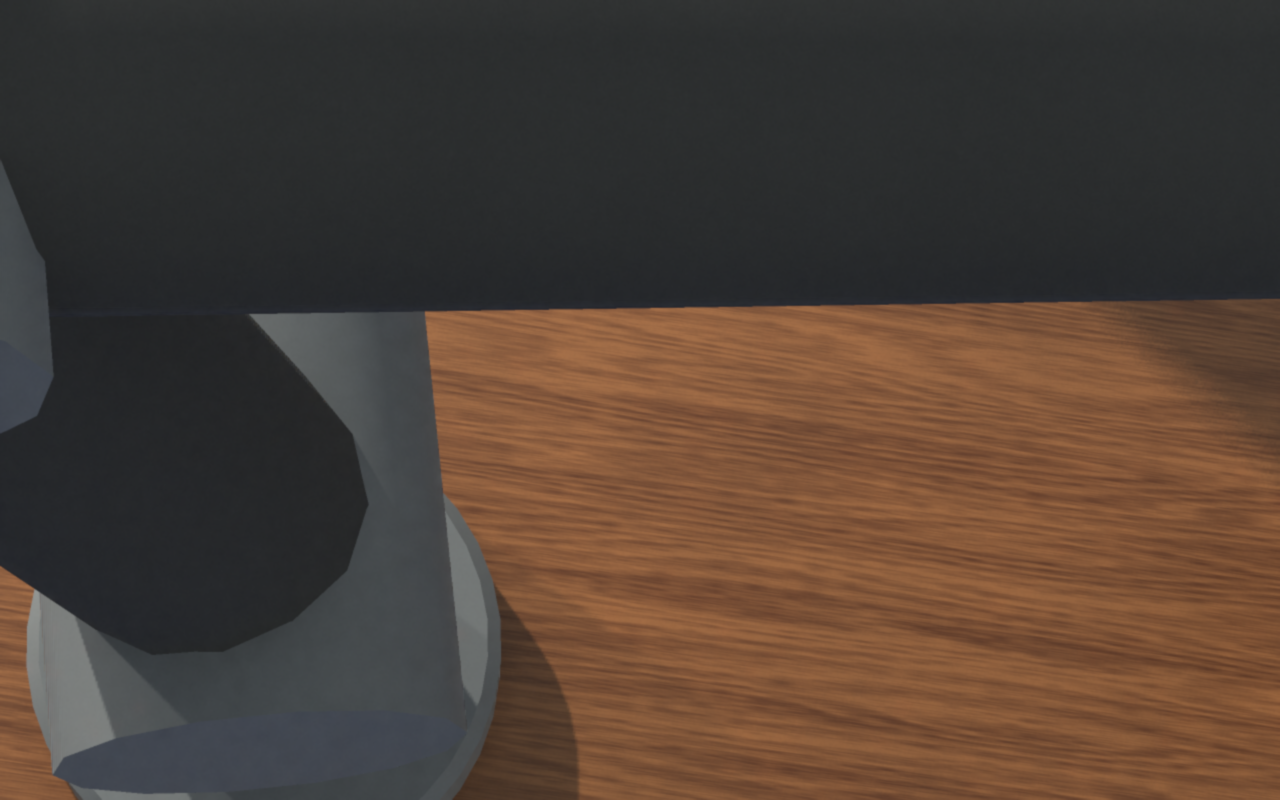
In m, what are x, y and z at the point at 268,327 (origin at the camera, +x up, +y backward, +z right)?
(0.018, -0.990, -0.095)

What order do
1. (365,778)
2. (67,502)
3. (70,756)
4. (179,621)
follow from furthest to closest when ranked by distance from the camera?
1. (365,778)
2. (70,756)
3. (179,621)
4. (67,502)

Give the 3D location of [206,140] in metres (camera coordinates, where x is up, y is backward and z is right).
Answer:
(0.044, -0.655, -0.073)

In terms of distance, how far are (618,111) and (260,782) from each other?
16.50 inches

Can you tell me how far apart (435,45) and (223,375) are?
0.649ft

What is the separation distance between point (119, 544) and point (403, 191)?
21.0 cm

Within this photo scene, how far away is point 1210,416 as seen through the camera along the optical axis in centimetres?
122.8

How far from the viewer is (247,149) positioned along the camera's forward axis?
657mm

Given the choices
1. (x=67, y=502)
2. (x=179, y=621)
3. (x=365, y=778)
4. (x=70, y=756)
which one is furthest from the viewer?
(x=365, y=778)

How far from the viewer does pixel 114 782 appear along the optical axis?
3.382 feet

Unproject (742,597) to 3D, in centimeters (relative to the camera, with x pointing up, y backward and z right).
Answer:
(-6.1, -120.5, 3.2)

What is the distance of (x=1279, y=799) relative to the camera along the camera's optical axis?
47.11 inches

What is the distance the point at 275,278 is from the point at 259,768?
0.377 m

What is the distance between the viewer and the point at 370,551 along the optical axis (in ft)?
3.236

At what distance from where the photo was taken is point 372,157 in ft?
2.183

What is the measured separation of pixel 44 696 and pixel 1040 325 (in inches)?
13.12

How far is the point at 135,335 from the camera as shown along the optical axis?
784 millimetres

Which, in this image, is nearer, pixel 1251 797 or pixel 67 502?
pixel 67 502

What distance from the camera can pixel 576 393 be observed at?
4.002 feet

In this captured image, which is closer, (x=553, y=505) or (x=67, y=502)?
(x=67, y=502)

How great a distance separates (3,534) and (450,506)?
0.352 meters

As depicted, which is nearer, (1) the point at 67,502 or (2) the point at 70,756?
(1) the point at 67,502

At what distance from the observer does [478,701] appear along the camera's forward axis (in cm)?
115.7
